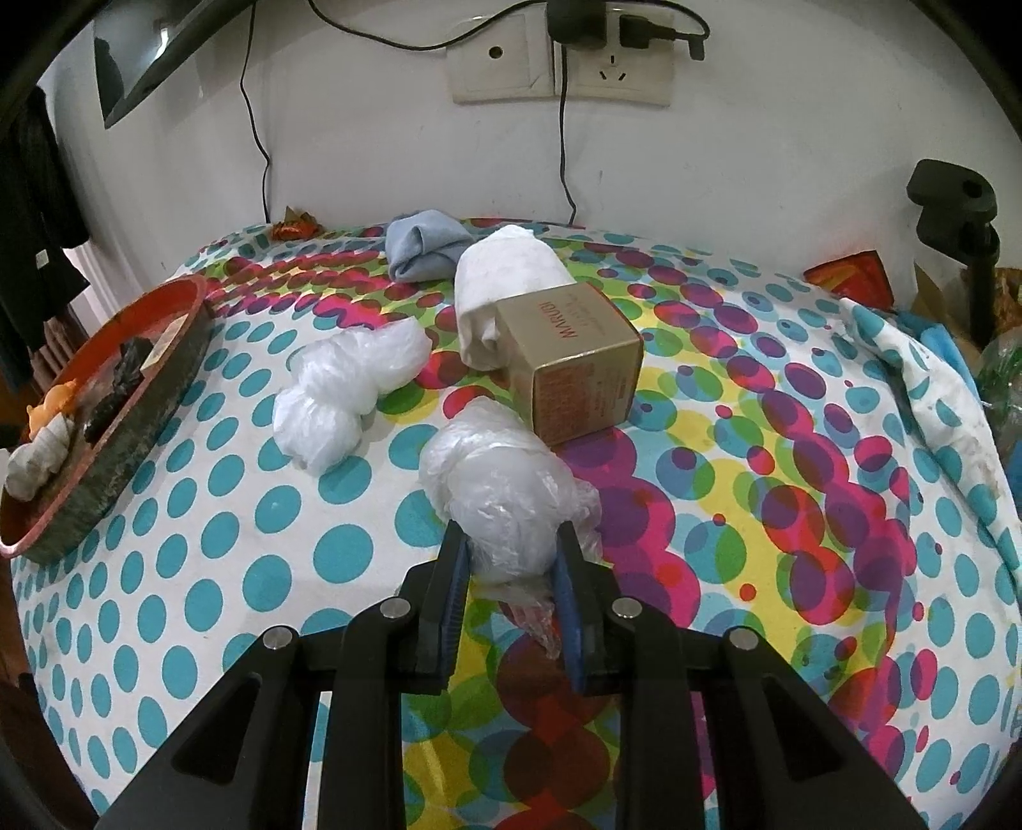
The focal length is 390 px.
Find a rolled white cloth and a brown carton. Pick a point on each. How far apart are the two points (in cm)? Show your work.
Rolled white cloth: pixel (503, 281), depth ≈ 16.1 cm
Brown carton: pixel (574, 360), depth ≈ 12.5 cm
Gap in the image plane ≈ 4.8 cm
Depth gap = 16.1 - 12.5 = 3.6 cm
Total distance = √(gap in the image plane² + depth gap²) = √(4.8² + 3.6²) = 6.0 cm
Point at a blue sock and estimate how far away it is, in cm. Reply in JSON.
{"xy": [425, 246], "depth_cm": 21.5}
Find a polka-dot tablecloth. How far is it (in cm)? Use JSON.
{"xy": [223, 543], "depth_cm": 13.5}
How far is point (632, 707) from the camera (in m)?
0.050
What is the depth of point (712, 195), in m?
0.231
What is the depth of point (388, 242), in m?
0.249
